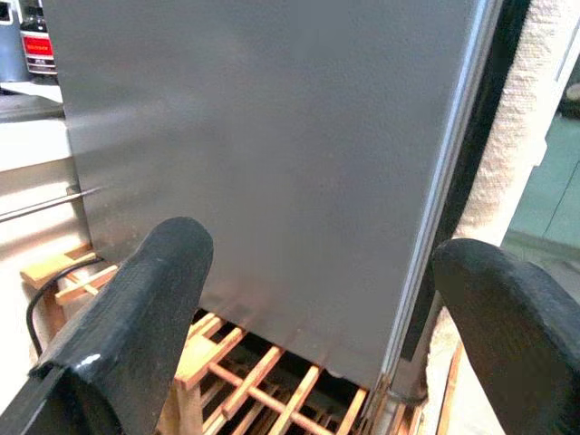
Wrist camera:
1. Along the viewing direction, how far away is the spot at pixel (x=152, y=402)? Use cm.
~6.7 cm
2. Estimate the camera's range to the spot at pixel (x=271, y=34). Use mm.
~234 mm
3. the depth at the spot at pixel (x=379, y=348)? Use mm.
~287 mm
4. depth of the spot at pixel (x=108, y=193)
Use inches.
~15.4 in
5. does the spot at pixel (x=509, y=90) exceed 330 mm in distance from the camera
no
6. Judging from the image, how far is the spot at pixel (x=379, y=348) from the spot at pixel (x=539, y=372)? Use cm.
~23.6 cm
